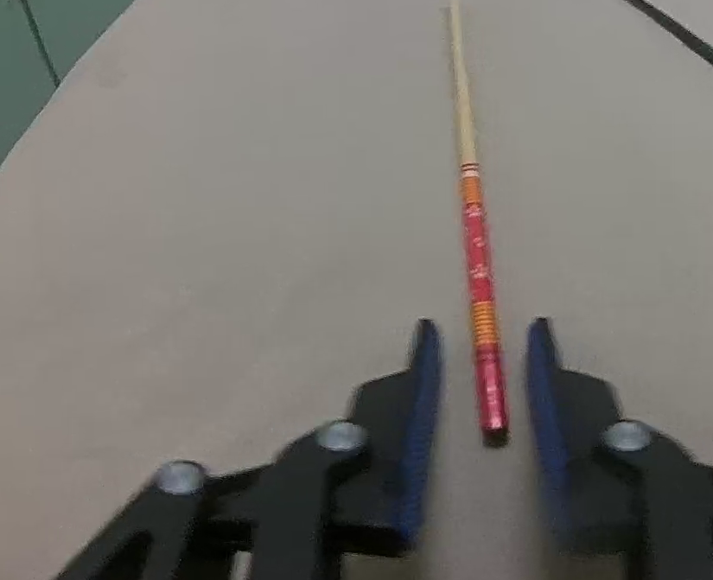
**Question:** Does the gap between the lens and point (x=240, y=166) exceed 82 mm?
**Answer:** Yes.

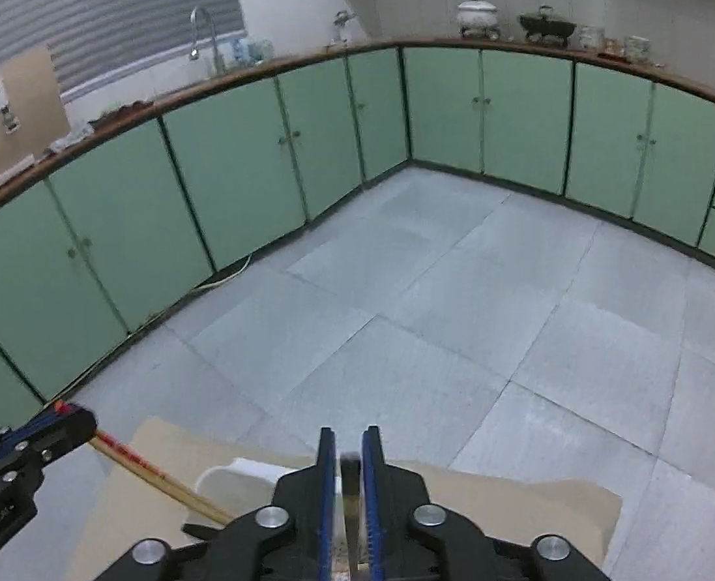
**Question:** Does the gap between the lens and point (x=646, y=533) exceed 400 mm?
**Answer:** Yes.

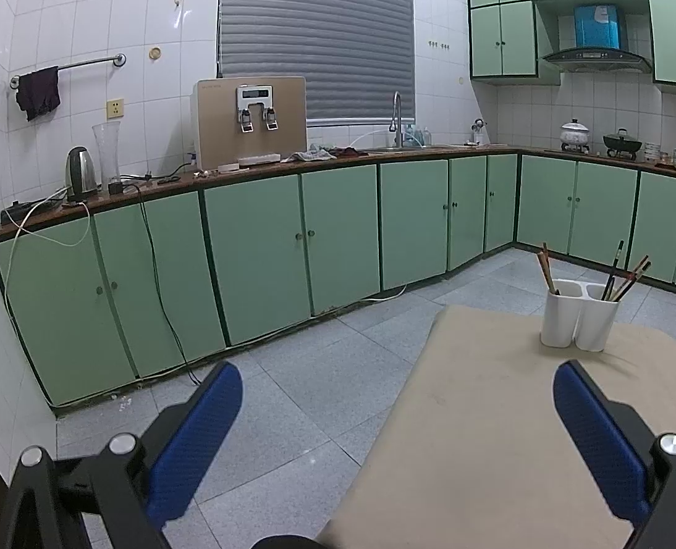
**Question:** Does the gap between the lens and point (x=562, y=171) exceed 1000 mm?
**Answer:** Yes.

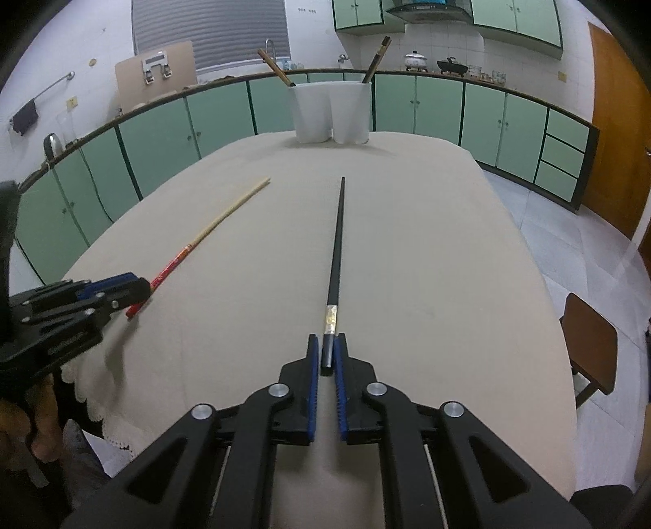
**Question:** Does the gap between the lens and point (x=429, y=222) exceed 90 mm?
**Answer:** Yes.

